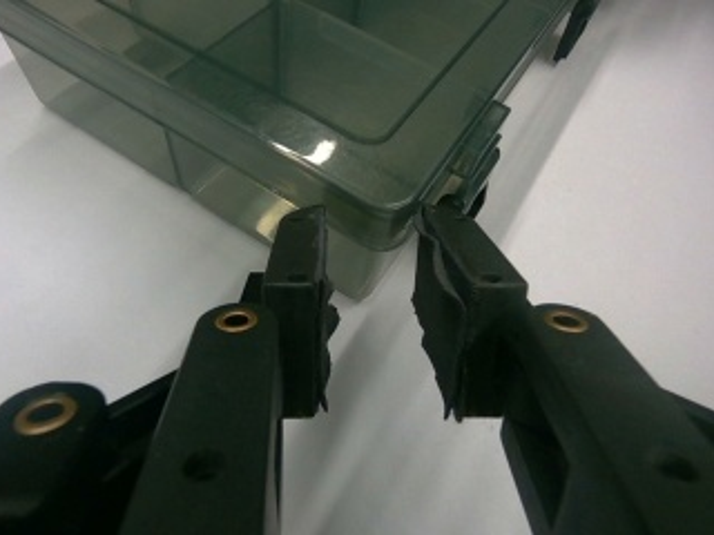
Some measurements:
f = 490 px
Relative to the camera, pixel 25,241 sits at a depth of 132 mm.
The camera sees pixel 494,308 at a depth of 76 mm.
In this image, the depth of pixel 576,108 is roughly 192 mm.
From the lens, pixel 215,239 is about 141 mm away.
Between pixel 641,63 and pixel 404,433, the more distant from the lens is pixel 641,63.
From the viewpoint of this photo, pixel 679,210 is 170 mm away.
